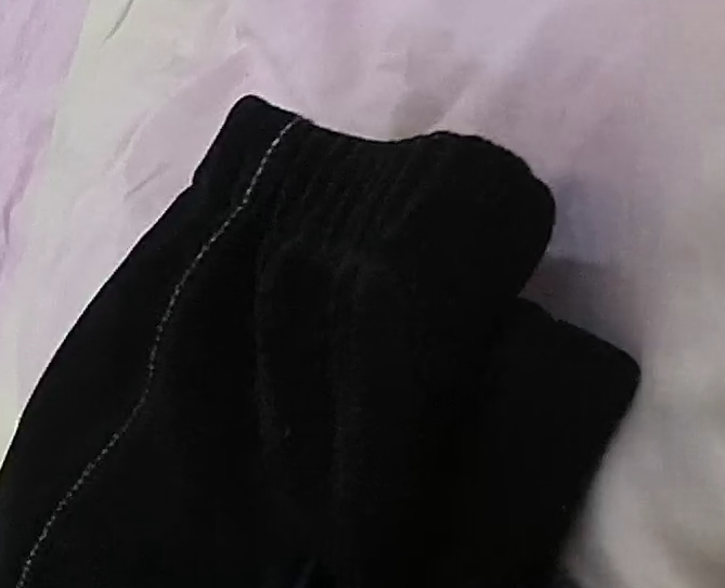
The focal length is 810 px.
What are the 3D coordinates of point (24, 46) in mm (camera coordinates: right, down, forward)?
(-248, -186, 545)

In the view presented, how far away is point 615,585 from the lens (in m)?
0.116

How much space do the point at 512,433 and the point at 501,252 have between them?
2.7cm

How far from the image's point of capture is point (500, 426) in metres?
0.120

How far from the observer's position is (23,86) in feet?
1.729

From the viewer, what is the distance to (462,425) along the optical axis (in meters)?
0.121

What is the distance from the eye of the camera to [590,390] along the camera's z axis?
117 millimetres

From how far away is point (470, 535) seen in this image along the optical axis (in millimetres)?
119

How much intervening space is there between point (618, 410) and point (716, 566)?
2.8 centimetres

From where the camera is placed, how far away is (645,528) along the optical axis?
118 millimetres

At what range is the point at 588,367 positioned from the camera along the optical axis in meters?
0.117

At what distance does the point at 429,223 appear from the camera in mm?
123

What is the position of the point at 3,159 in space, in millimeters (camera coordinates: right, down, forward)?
(-249, -98, 526)

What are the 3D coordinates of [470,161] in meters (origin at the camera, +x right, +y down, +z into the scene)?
(0.016, -0.020, 0.124)
